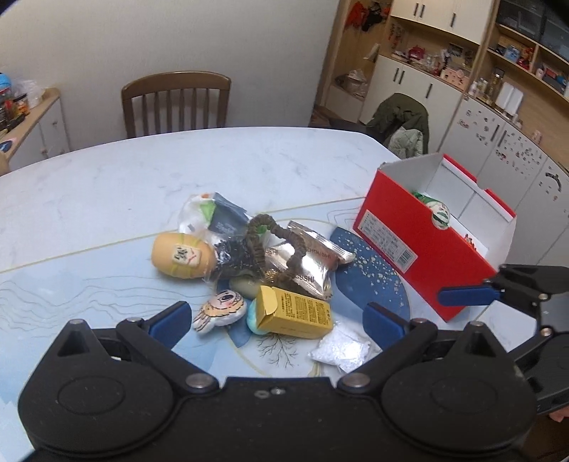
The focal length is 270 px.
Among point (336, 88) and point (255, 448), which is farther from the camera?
point (336, 88)

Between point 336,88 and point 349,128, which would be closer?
point 349,128

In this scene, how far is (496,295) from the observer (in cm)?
15.8

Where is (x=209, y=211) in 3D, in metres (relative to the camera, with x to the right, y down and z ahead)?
(-0.081, -0.036, 0.301)

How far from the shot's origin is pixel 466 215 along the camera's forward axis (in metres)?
0.463

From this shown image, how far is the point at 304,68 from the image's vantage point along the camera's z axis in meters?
1.156

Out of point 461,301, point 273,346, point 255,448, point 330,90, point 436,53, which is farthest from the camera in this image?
point 330,90

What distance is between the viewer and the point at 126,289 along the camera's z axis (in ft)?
0.857

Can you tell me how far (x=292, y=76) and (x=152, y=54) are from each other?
2.315 ft

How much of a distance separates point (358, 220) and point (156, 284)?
11.39 inches

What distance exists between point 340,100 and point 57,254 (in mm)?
3118

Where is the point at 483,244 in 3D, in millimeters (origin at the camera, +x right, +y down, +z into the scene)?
(438, 4, 446)

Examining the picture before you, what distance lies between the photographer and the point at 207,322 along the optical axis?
0.230 metres

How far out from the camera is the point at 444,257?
282 millimetres

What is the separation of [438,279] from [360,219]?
144mm

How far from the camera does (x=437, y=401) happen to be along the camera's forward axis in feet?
0.149

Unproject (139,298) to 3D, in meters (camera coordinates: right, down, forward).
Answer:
(-0.153, 0.061, 0.257)

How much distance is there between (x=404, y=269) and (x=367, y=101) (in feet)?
8.527

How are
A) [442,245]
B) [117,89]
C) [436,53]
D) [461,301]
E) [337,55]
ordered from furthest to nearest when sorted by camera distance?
[337,55], [436,53], [117,89], [442,245], [461,301]

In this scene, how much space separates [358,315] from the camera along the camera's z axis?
0.293m

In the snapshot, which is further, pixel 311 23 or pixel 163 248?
pixel 311 23

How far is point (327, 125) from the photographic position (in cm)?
260.3

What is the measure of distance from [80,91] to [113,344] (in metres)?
1.219
